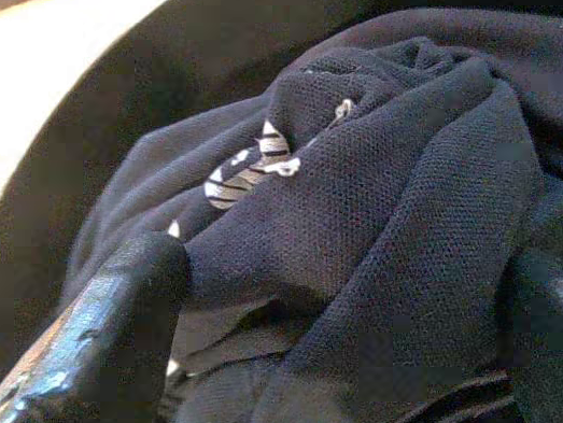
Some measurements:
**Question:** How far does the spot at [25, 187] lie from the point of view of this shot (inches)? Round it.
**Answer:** 7 in

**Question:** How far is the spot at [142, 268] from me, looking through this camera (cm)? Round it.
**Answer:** 8 cm

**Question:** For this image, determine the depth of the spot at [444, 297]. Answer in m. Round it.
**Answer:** 0.08 m

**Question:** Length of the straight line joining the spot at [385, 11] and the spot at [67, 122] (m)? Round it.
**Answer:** 0.13 m

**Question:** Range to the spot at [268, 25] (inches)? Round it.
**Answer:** 7 in

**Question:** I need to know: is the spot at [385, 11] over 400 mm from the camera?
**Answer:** nope

